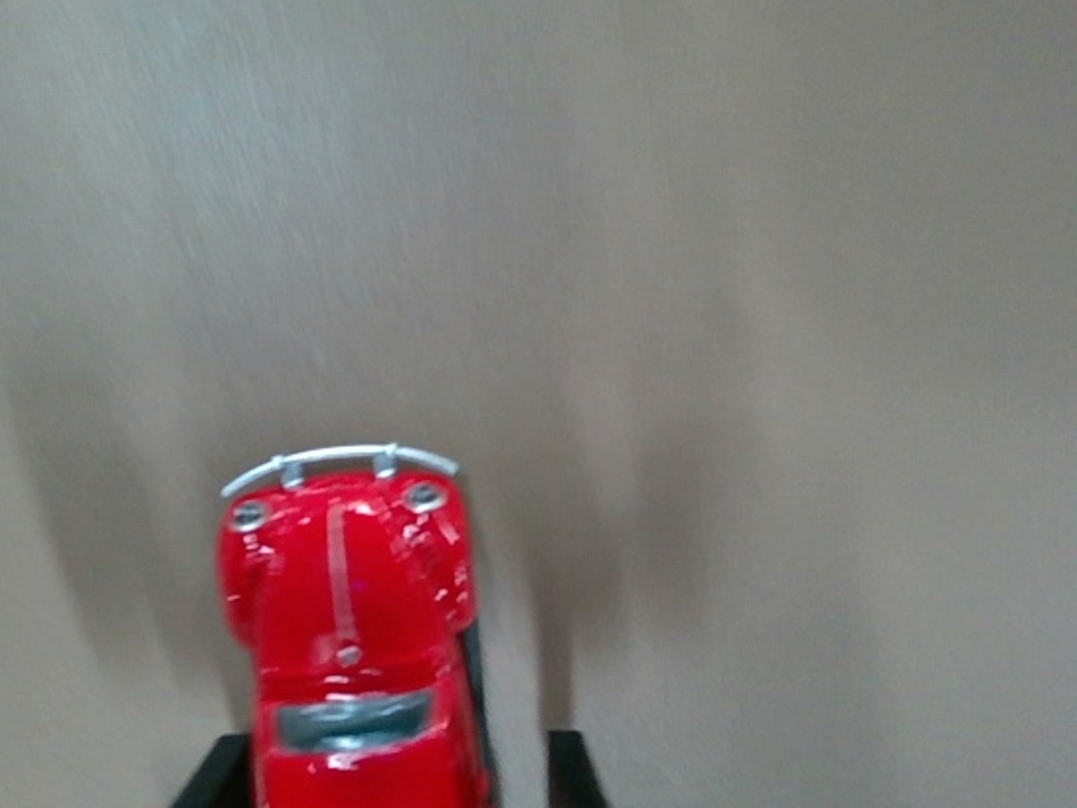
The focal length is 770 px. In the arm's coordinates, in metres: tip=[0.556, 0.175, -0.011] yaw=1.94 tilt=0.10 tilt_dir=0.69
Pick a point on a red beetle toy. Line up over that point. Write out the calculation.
Red beetle toy: at (346, 550)
Spot straight below the gripper: (402, 768)
Error right in the image ≈ -0.006 m
Error up in the image ≈ 0.056 m
Image right, in the arm's axes = (cos(yaw), sin(yaw)) = (cos(1.94), sin(1.94)) = (-0.361, 0.933)
Image up, in the arm's axes = (-sin(yaw), cos(yaw)) = (-0.933, -0.361)
Move = error right · image right + error up · image up = -0.006 · (-0.361, 0.933) + 0.056 · (-0.933, -0.361) = (-0.050, -0.026) m
Goal = tip + move = (0.556, 0.175) + (-0.050, -0.026) = (0.506, 0.149) m
Distance to move = √((-0.050)² + (-0.026)²) = 0.056 m
Lined up before moving (within 0.02 m)? 0.056 ≥ 0.02, so no
